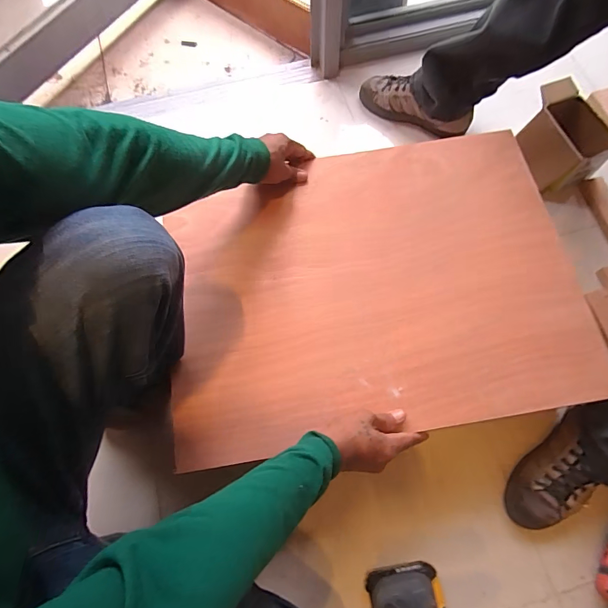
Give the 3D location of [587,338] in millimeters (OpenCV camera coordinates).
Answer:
(422, 54, 540)

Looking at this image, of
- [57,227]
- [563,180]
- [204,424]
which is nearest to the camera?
[57,227]

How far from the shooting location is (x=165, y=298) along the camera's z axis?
34.5cm

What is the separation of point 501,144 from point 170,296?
2.071 feet

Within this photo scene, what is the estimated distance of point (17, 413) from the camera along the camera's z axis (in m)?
0.32

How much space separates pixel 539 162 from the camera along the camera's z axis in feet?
2.61

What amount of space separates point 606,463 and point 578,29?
66.9 cm

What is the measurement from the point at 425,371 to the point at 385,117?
2.173 feet

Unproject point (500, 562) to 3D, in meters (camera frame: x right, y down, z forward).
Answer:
(0.317, 0.419, 0.553)

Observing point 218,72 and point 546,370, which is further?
point 218,72

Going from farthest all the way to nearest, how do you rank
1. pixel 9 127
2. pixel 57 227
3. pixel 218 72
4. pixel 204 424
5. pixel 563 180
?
pixel 218 72, pixel 563 180, pixel 204 424, pixel 57 227, pixel 9 127

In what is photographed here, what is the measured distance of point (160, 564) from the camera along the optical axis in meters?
0.27

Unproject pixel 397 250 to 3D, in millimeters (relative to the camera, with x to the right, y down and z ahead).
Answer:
(151, -82, 602)

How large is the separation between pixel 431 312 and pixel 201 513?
42.0 centimetres

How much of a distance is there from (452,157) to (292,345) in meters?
0.44

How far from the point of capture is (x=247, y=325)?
0.56 meters

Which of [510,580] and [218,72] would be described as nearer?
[510,580]

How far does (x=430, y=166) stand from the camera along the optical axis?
666mm

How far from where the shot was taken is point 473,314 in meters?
0.56

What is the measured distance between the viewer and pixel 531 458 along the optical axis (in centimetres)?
57.9

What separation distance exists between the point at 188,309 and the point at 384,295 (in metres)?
0.31

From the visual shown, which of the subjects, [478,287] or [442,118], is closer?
[478,287]

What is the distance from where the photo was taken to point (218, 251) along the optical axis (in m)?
0.61
